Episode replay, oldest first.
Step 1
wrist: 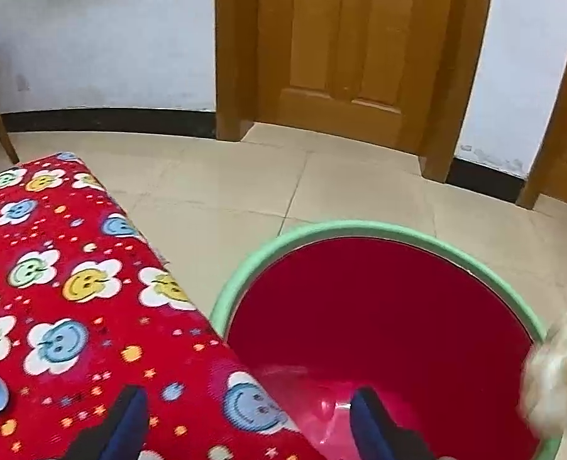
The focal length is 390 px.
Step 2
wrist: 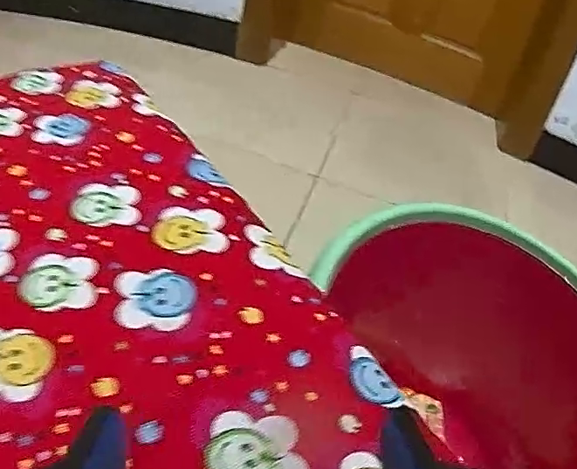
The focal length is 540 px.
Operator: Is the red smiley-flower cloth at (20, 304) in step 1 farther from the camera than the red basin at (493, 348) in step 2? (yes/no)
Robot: No
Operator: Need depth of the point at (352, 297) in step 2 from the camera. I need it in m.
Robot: Roughly 0.37m
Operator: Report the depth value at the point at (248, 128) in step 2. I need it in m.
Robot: Roughly 1.39m
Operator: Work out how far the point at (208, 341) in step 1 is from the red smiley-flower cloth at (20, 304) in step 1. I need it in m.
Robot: Roughly 0.12m
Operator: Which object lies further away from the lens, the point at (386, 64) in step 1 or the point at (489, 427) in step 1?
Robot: The point at (386, 64) in step 1
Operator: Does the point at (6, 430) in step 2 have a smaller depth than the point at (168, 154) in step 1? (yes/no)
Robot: Yes
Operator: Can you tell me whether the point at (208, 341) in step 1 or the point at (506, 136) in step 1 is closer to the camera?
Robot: The point at (208, 341) in step 1
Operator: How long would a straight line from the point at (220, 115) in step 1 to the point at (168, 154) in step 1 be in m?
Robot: Roughly 0.27m
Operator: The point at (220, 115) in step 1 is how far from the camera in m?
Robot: Roughly 1.58m
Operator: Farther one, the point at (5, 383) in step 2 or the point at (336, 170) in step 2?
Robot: The point at (336, 170) in step 2
